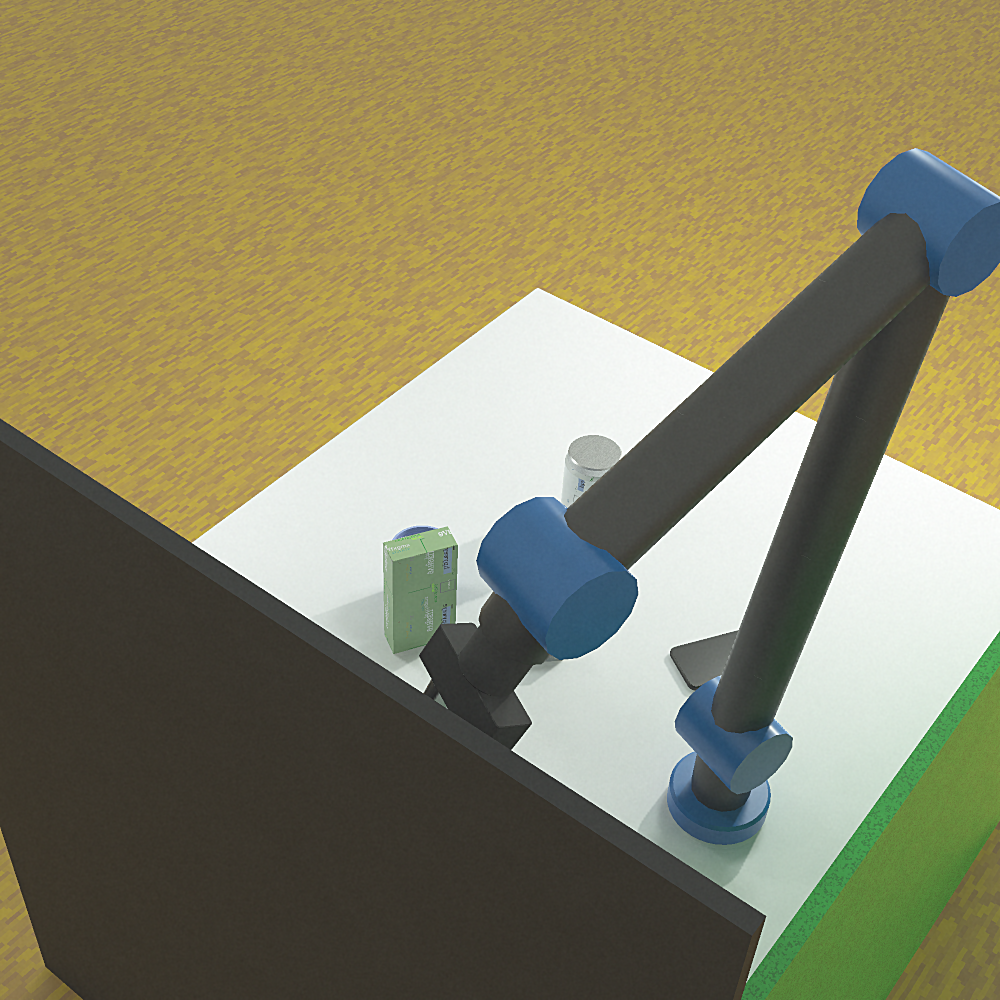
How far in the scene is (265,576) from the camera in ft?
6.804

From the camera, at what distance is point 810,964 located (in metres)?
1.385

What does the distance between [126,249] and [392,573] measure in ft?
7.092

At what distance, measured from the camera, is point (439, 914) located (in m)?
1.344

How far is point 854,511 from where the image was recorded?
1494 millimetres

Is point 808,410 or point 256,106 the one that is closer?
point 808,410

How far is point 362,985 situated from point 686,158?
3.079 m

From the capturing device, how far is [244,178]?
401.3 cm

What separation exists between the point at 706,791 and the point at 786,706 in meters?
0.231

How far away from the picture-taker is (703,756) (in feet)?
5.644

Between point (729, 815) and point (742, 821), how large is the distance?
0.054 ft

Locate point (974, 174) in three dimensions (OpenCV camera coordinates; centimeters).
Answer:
(132.3, -90.8, 418.5)

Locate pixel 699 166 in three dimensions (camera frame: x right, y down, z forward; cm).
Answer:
(55.2, -92.3, 415.5)

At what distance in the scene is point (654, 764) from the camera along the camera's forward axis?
186.8 centimetres

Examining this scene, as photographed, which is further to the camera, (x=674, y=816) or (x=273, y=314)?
(x=273, y=314)

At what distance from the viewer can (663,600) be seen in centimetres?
207.2

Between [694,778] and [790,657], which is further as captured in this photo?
[694,778]

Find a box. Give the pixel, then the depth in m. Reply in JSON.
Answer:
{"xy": [419, 587], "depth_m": 1.912}
